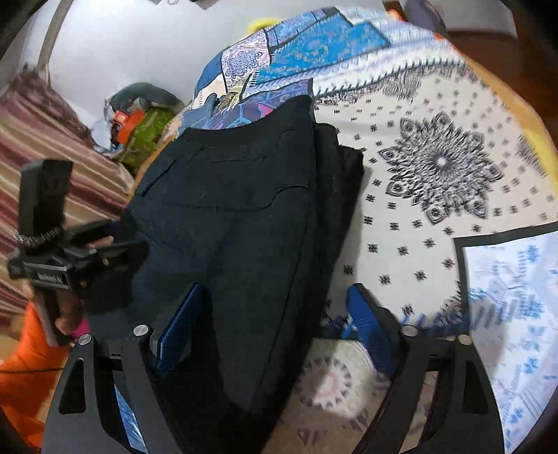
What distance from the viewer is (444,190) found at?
0.380 feet

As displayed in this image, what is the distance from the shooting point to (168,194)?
160 mm

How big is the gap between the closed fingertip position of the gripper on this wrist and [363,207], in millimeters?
83

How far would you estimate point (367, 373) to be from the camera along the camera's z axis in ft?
0.285

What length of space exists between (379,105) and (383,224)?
13.6 centimetres

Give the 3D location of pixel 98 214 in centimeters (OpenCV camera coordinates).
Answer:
(-138.2, -14.4, 128.9)

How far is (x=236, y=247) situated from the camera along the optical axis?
0.116 metres

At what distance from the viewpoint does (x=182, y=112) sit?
0.947m

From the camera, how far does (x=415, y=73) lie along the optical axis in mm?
152

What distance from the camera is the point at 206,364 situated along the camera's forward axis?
0.090 meters

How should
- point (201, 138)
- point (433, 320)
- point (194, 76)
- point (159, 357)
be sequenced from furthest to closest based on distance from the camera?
1. point (194, 76)
2. point (201, 138)
3. point (433, 320)
4. point (159, 357)

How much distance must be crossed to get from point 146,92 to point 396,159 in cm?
180.0

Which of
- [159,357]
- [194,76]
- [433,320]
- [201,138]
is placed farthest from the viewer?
[194,76]

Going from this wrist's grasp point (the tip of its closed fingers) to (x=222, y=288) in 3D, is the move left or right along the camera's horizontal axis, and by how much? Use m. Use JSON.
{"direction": "left", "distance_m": 0.028}

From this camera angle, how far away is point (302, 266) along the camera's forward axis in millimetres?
94

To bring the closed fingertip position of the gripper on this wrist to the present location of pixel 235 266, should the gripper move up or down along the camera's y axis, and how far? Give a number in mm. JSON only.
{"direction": "up", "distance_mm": 19}

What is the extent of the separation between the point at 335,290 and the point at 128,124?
5.606 ft

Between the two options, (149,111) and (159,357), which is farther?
(149,111)

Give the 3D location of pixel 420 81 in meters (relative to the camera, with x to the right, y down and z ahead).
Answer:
(0.159, -0.163, 0.147)

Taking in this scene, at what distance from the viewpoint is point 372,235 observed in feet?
0.424

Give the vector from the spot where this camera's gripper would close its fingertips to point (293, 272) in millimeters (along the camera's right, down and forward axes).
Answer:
(8, -19, -36)

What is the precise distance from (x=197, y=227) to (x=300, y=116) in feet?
0.334

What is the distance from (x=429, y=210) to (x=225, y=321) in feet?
0.473

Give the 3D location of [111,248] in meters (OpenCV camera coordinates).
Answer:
(-0.125, 0.013, 0.131)

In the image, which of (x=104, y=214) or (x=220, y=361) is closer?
(x=220, y=361)

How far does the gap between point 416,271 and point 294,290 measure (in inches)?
3.04
